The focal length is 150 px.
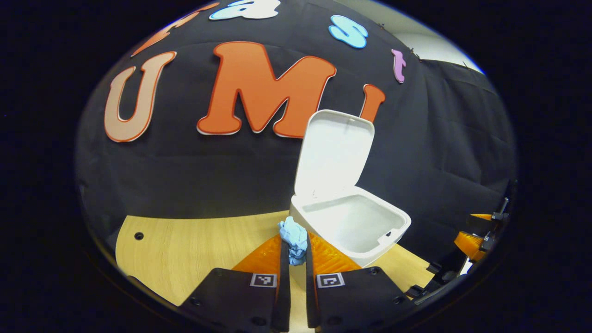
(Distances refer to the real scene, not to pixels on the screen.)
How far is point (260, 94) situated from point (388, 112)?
0.61 m

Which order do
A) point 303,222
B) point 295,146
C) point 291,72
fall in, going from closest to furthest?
point 303,222 < point 291,72 < point 295,146

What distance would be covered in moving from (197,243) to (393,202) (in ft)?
3.06

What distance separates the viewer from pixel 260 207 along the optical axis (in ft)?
1.74

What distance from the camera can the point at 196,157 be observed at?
33.7 centimetres

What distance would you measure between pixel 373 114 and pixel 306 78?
347 mm

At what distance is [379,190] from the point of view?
741 millimetres

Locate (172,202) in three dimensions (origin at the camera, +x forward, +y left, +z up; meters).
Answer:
(0.346, 0.402, -0.118)

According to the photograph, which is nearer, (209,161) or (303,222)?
(303,222)

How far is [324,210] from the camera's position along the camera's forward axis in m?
0.35

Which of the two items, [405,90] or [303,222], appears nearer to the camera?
[303,222]

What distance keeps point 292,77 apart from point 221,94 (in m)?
0.20

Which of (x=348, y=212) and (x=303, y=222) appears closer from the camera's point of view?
(x=303, y=222)

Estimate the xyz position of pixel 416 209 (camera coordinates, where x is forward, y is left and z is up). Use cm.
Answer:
(58.8, -66.2, -24.6)

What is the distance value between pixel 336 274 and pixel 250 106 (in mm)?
409

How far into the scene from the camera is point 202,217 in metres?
0.43

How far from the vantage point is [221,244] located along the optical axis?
14.33 inches

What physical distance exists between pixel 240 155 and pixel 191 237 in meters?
0.35

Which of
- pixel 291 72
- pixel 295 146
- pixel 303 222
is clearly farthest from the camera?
pixel 295 146

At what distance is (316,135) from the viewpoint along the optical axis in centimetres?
26.1

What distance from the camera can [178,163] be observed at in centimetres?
31.5

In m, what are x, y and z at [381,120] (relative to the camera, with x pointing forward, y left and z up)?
(0.570, -0.401, 0.267)

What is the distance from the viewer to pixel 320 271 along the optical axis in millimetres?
70
